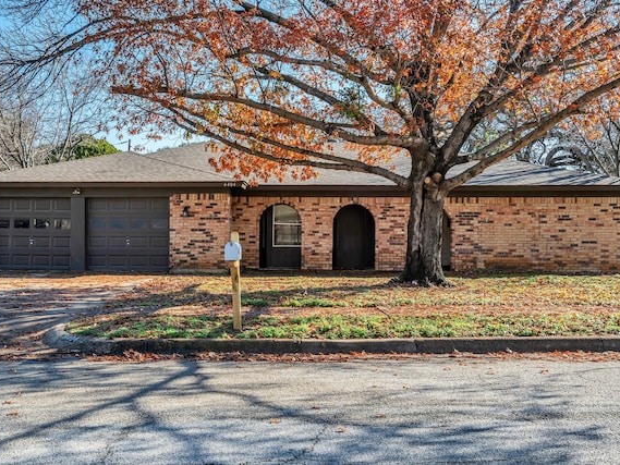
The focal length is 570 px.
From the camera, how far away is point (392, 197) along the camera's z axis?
59.2ft

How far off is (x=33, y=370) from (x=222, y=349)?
7.29 ft

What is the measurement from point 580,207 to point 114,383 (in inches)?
645

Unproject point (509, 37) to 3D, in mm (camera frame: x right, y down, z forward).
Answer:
(4177, -4088, 12009)

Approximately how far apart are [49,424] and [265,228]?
15.1 metres

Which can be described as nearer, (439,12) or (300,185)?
(439,12)

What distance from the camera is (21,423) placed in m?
4.40

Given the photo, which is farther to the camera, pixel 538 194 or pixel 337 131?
pixel 538 194

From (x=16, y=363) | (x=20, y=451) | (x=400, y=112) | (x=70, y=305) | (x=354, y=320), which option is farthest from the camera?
(x=400, y=112)

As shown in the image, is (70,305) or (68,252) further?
(68,252)

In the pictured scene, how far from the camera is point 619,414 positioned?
15.4 feet

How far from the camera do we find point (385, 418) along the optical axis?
4.59 m

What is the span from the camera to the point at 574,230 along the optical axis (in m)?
18.1

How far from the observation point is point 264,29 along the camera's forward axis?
450 inches

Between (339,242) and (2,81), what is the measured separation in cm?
1150

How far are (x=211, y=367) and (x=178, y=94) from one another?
6.76 m

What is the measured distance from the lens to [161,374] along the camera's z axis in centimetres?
611

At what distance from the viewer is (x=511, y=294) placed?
11924mm

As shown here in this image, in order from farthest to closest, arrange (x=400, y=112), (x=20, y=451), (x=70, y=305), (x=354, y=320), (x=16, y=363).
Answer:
(x=400, y=112)
(x=70, y=305)
(x=354, y=320)
(x=16, y=363)
(x=20, y=451)

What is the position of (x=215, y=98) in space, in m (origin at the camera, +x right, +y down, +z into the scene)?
(-1.95, -2.76, 11.65)

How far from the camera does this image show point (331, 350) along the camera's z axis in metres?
7.36

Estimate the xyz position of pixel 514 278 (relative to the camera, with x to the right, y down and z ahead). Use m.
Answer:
(5.51, 1.23, 15.42)

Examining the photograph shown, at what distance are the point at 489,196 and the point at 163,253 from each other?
1044 cm
